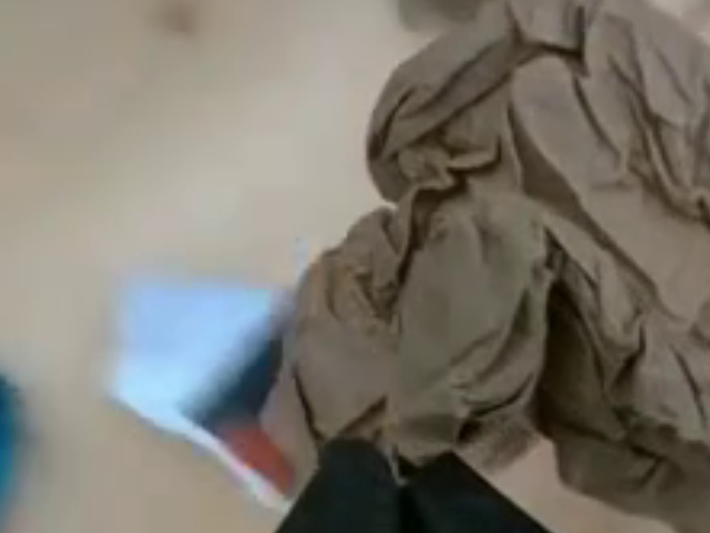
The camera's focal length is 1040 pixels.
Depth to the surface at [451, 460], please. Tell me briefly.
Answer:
9.9 cm, roughly.
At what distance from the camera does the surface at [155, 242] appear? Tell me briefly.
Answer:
Around 26.8 cm.
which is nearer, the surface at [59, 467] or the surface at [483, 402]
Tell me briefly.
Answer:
The surface at [483, 402], by the look of it.
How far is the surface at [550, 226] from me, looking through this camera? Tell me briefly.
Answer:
Its depth is about 12.6 cm.
